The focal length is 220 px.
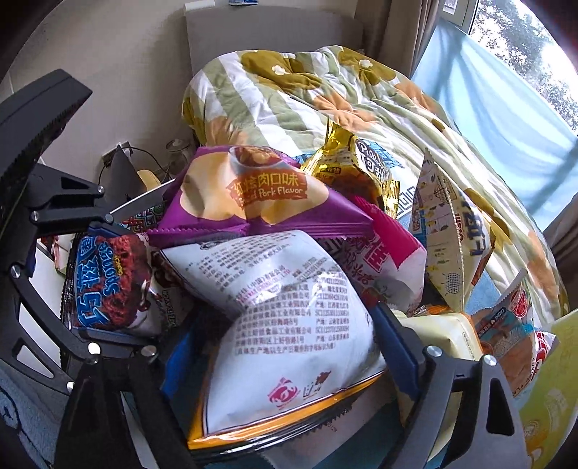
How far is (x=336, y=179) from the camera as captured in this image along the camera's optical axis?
0.161m

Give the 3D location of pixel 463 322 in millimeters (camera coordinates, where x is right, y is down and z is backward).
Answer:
(112, 49, -104)

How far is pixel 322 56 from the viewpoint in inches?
26.49

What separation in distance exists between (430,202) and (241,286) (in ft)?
0.491

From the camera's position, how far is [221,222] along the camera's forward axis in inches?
4.33

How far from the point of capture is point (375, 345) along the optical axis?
0.089 m

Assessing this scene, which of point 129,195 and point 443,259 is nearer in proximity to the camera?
point 443,259

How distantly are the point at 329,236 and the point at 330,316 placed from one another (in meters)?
0.056

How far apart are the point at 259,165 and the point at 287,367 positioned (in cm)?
10.5

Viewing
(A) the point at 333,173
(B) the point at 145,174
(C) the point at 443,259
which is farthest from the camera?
(B) the point at 145,174

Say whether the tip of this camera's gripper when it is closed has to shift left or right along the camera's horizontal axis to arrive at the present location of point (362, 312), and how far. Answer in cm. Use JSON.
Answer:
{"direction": "right", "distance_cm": 3.0}

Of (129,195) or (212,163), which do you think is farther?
(129,195)

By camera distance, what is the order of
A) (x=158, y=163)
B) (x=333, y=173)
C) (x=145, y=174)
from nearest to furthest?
1. (x=333, y=173)
2. (x=145, y=174)
3. (x=158, y=163)

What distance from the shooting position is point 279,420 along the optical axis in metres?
0.061

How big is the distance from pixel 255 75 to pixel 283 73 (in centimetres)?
11.0

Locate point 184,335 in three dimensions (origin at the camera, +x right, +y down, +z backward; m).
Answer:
(-0.043, 0.037, -0.078)

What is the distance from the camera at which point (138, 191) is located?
1.803 feet

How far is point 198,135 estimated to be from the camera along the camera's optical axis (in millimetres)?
712

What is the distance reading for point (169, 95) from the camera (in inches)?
29.57

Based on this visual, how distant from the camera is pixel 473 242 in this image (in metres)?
0.120

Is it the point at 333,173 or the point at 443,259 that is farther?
the point at 333,173

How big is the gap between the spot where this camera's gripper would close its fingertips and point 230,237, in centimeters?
5.5

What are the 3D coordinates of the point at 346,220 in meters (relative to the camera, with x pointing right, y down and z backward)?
(0.033, -0.014, -0.124)

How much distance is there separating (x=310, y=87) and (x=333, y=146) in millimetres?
725

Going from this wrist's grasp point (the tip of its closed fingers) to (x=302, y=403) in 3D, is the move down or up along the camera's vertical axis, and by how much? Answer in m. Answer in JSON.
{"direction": "down", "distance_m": 0.023}

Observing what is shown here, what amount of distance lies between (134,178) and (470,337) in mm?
776

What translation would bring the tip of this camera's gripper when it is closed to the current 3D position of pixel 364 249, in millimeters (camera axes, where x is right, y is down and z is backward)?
(44, -34, 0)
